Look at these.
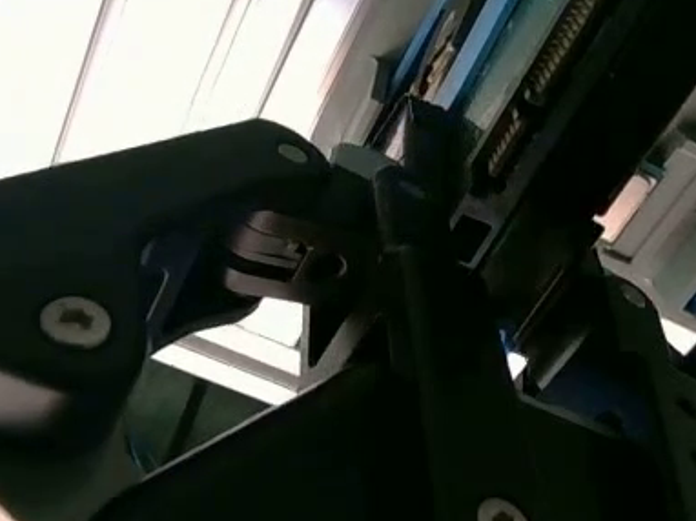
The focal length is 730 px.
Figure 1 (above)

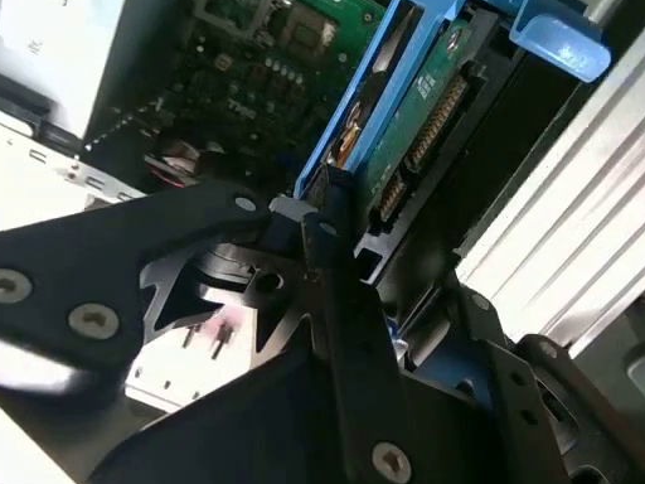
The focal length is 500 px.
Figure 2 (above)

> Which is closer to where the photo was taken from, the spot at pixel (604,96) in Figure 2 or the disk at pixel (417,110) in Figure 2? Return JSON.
{"estimate": "disk at pixel (417,110) in Figure 2"}
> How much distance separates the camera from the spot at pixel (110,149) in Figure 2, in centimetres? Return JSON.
{"estimate_cm": 35.5}
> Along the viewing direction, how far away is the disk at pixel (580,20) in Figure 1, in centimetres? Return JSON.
{"estimate_cm": 10.0}
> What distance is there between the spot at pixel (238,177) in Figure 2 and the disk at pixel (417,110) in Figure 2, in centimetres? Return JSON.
{"estimate_cm": 27.7}
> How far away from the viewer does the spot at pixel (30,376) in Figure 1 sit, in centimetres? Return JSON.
{"estimate_cm": 6.6}
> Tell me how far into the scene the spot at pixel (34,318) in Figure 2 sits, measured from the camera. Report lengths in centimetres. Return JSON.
{"estimate_cm": 6.6}
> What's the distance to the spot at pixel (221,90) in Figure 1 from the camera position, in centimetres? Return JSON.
{"estimate_cm": 27.1}
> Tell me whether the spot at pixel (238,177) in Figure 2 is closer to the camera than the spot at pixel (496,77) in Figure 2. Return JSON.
{"estimate": false}
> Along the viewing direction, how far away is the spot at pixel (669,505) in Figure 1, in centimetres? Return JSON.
{"estimate_cm": 7.5}
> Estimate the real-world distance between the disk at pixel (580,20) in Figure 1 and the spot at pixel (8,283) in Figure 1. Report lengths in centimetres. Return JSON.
{"estimate_cm": 8.0}
